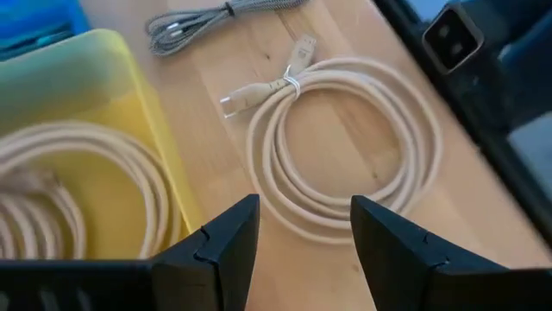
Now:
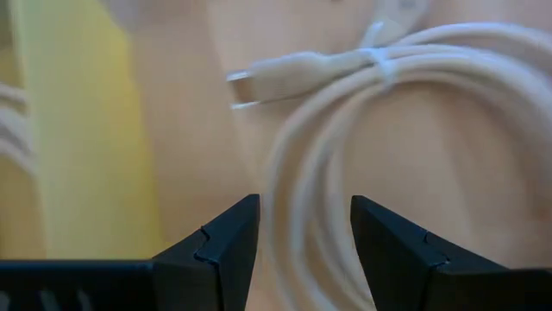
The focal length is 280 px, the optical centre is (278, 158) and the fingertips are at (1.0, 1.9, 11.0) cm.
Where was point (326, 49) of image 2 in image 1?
[265, 80]
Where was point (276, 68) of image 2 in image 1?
[241, 93]
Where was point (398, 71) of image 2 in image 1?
[303, 85]
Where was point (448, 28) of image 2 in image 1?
[326, 61]
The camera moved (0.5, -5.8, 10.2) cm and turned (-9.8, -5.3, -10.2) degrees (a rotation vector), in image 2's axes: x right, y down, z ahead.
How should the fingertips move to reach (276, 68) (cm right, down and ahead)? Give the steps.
In image 1: (241, 93)
Lens distortion: small
Without the rotation = (241, 93) rotated by (9.8, 5.3, 10.2) degrees = (283, 37)
Shift in y = 37 - 68 = -31 px
Pixels from centre = 37 - 158 = -121 px
Depth = (focal length · move down - pixels from centre · move ahead) / shift = (280 · (-5.8) - (-121) · 10.2) / (-31) = (-1624 - (-1234.2)) / (-31) = -389.8 / (-31) = 12.6 cm
Right of the camera = (x - centre x) · depth / focal length = (276 - 278) · 12.6 / 280 = -0.1 cm
Down from the camera = (y - centre y) · depth / focal length = (68 - 158) · 12.6 / 280 = -4.0 cm
From the fingertips = (right, down, depth) - fingertips = (-0.1, -4.0, 12.6) - (1.0, 1.9, 11.0) = (-1.1, -5.9, 1.6) cm
Is that point where the fingertips would close? no
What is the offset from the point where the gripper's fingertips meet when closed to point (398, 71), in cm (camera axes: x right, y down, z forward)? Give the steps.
In image 1: (303, 85)
Lens distortion: small
Without the rotation = (303, 85) rotated by (9.8, 5.3, 10.2) degrees = (350, 38)
Shift in x = 350 - 398 = -48 px
Pixels from centre = 350 - 278 = 72 px
Depth = (focal length · move right - pixels from centre · move ahead) / shift = (280 · 0.5 - 72 · 10.2) / (-48) = (140 - 734.4) / (-48) = -594.4 / (-48) = 12.4 cm
Right of the camera = (x - centre x) · depth / focal length = (398 - 278) · 12.4 / 280 = 5.3 cm
Down from the camera = (y - centre y) · depth / focal length = (71 - 158) · 12.4 / 280 = -3.9 cm
From the fingertips = (right, down, depth) - fingertips = (5.3, -3.9, 12.4) - (1.0, 1.9, 11.0) = (4.3, -5.8, 1.4) cm
Is that point where the fingertips would close? no
